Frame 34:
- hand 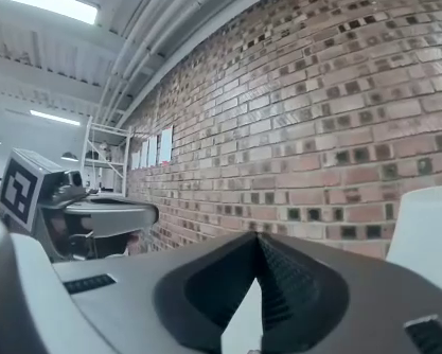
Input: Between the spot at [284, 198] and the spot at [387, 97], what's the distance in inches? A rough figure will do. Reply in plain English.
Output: Best guess: 20 in.
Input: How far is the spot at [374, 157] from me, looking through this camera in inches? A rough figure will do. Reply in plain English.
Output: That's 13 in.
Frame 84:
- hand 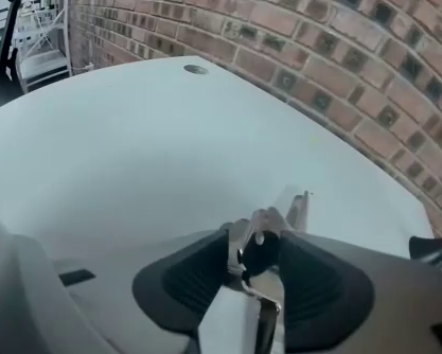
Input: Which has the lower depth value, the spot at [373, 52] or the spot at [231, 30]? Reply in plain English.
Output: Pretty sure it's the spot at [373, 52].
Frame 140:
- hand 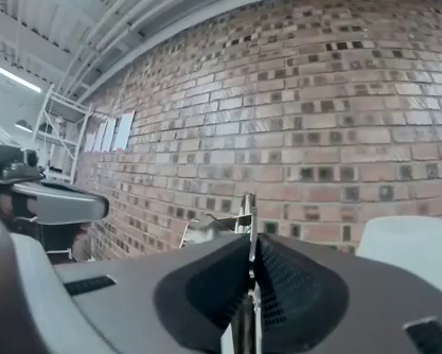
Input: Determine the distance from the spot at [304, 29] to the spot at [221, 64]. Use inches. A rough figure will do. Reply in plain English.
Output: I'd say 18 in.
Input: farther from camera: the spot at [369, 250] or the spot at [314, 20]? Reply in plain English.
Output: The spot at [314, 20].
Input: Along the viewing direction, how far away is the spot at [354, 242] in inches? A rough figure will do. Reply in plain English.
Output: I'd estimate 14 in.
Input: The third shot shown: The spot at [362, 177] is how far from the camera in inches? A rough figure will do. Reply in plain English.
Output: I'd estimate 14 in.
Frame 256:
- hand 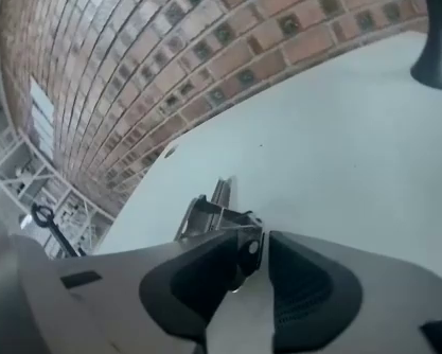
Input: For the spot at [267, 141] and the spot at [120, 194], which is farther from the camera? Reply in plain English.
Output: That's the spot at [120, 194].
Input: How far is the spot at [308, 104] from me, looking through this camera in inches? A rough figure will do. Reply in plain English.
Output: Depth: 7 in.
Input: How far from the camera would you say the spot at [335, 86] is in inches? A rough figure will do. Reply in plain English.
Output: 7 in.
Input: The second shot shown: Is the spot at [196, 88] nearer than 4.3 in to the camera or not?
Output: no
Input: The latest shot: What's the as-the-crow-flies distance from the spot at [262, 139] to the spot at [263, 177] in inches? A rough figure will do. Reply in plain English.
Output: It comes to 3 in.
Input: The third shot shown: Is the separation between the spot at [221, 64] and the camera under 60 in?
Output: yes
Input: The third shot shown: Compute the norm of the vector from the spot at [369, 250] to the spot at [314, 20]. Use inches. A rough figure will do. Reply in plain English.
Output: Roughly 36 in in a straight line.
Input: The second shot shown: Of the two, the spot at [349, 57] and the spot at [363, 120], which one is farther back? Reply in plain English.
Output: It's the spot at [363, 120].
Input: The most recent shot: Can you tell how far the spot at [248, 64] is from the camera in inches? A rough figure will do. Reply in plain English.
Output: Estimated at 12 in.
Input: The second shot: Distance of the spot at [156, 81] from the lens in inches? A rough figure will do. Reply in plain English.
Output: 10 in or so.
